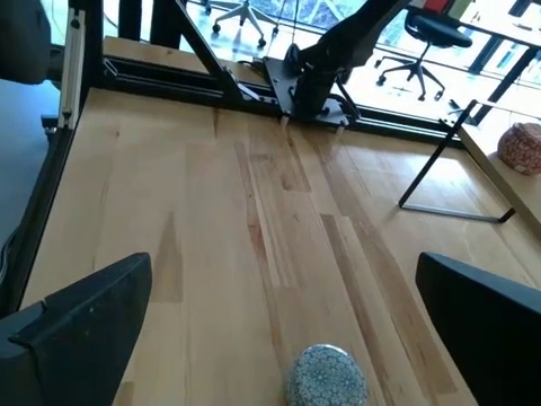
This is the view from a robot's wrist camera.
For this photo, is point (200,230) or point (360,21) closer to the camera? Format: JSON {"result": "point (200,230)"}
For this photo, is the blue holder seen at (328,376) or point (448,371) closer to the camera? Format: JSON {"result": "blue holder seen at (328,376)"}
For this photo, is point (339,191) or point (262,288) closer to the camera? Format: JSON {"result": "point (262,288)"}
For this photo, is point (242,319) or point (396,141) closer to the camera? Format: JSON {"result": "point (242,319)"}
